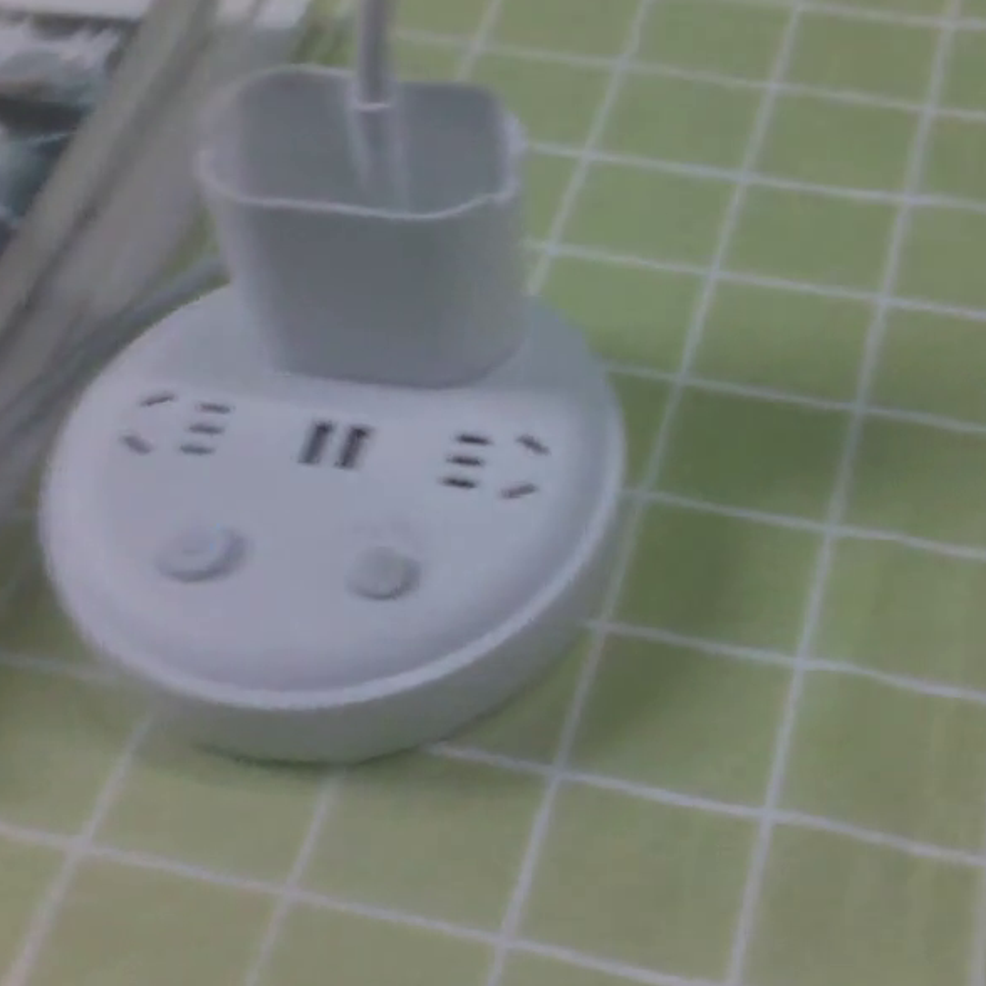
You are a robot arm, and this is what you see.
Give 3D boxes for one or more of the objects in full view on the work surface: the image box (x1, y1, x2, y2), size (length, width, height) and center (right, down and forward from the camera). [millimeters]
- white round power strip: [39, 288, 625, 761]; [131, 114, 33]; [-37, 9, 369] mm

